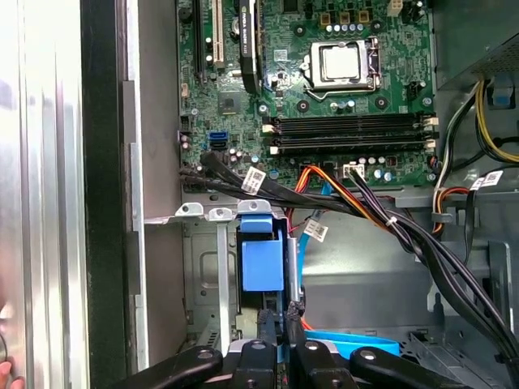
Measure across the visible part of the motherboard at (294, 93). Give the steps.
Real span: about 24.3 cm
Opposite edges: (179, 93), (432, 93)
Apparent span = 432 - 179 = 253 px
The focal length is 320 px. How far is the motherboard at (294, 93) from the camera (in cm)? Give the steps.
Depth = focal length * real span / apparent span = 320 * 24.3 / 253 = 30.7 cm
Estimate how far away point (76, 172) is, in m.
0.333
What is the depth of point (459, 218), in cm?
26.3
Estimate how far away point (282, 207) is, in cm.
25.7
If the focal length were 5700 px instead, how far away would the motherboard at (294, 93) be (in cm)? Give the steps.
Depth = focal length * real span / apparent span = 5700 * 24.3 / 253 = 547.5 cm
